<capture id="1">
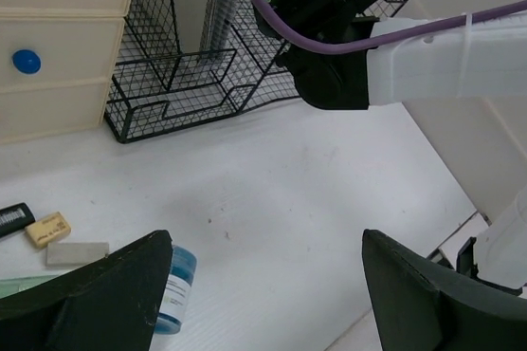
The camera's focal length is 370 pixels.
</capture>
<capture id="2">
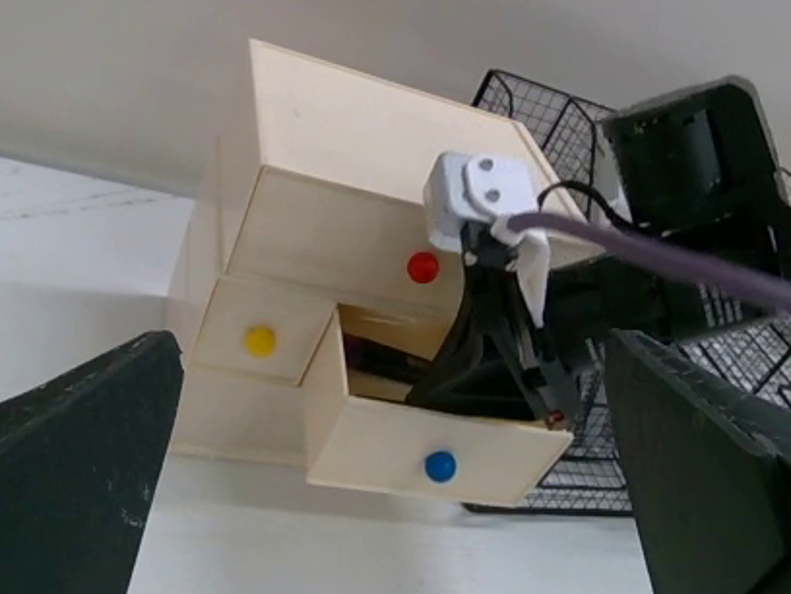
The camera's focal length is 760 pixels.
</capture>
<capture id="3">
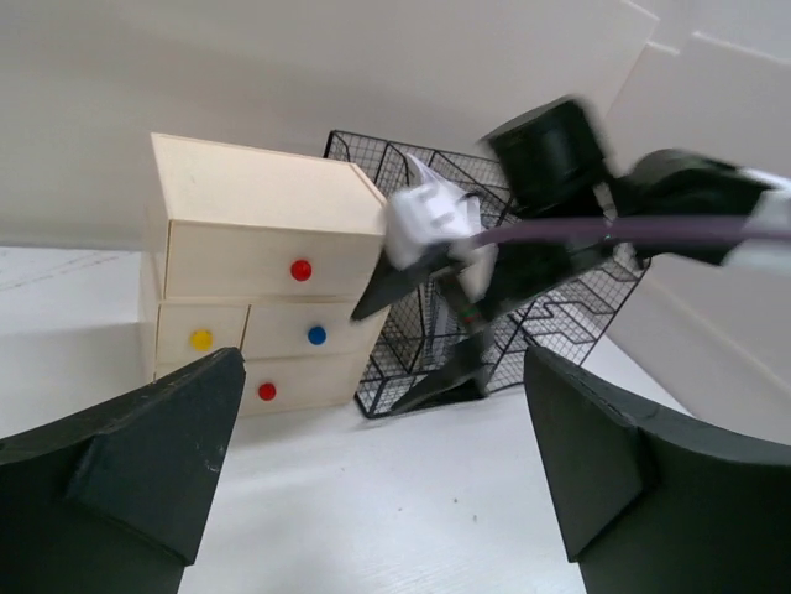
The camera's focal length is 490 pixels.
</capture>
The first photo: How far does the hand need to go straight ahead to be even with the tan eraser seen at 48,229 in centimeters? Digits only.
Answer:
11.6
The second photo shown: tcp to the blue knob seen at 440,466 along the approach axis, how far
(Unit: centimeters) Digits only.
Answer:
11.2
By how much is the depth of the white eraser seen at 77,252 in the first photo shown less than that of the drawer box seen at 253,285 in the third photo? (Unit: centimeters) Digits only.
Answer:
7.2
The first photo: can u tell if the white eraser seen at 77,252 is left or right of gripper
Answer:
left
